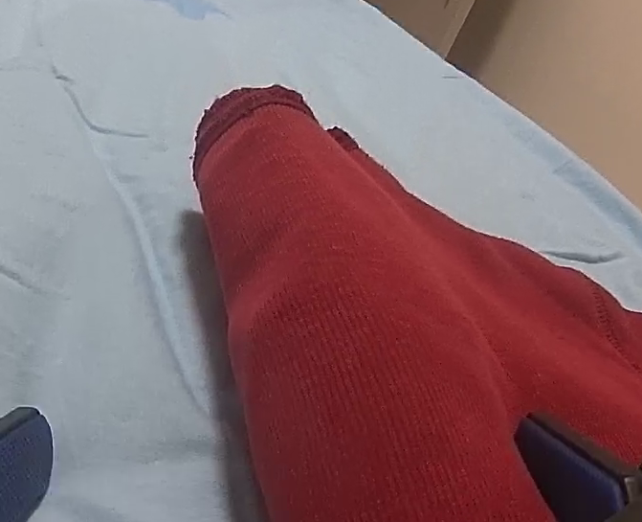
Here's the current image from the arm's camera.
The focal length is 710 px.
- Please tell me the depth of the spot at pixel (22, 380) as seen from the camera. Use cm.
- 15.0 cm
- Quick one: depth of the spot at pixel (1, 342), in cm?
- 15.5 cm
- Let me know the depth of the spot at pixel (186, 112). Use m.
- 0.353 m
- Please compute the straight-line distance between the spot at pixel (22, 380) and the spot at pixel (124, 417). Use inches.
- 1.0 in
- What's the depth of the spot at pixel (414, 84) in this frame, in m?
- 0.771 m
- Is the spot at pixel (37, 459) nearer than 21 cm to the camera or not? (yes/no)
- Yes
